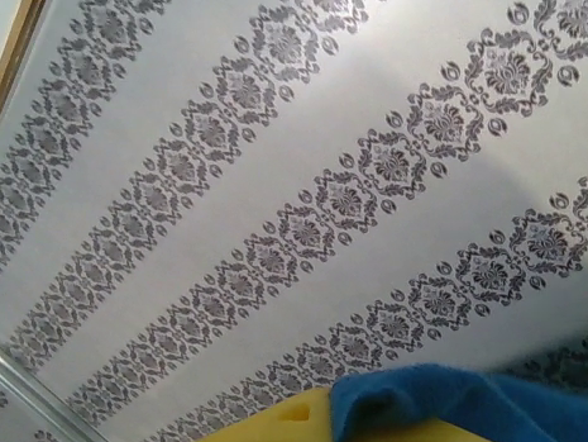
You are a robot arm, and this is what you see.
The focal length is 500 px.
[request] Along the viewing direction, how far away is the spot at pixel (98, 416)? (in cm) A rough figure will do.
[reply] 84
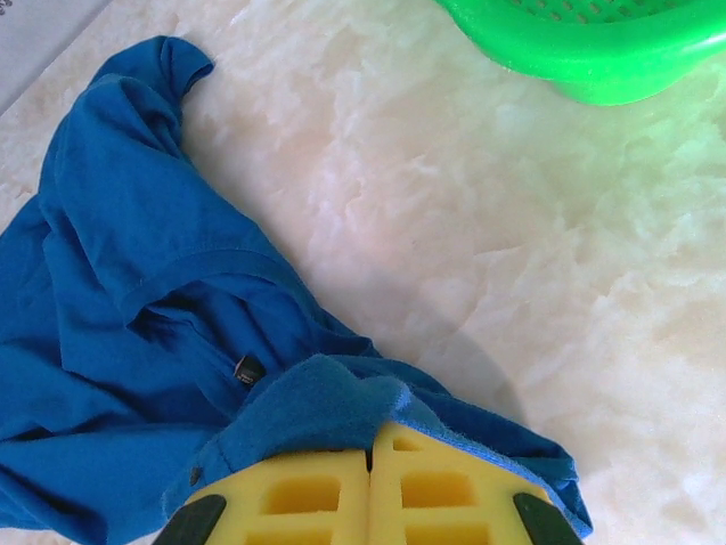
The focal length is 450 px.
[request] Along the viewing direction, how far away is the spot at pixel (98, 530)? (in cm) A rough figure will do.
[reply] 28
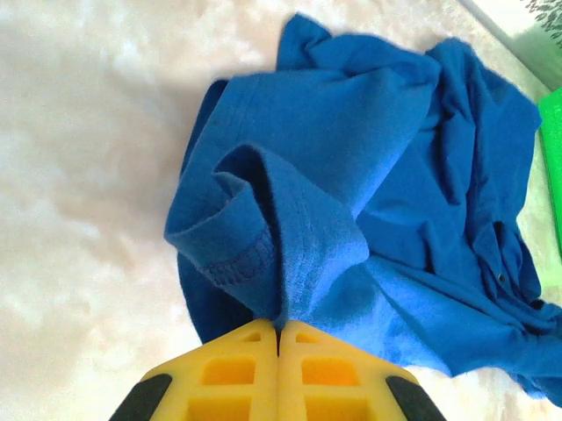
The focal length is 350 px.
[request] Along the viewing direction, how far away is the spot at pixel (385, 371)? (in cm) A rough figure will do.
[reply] 7
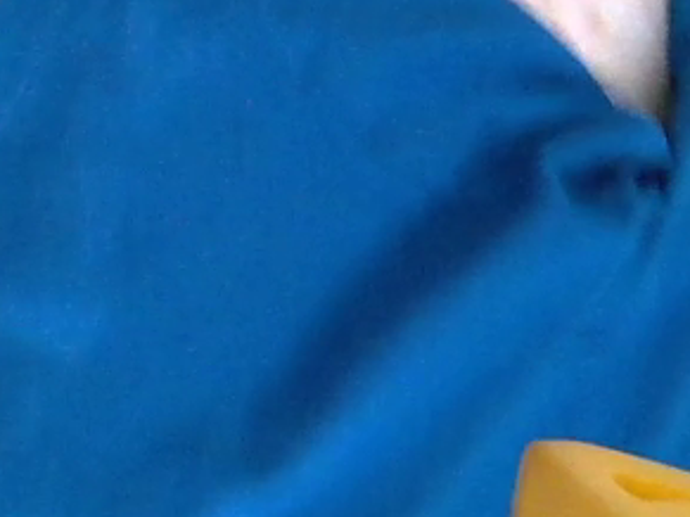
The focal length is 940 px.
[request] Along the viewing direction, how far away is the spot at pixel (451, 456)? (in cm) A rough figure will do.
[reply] 32
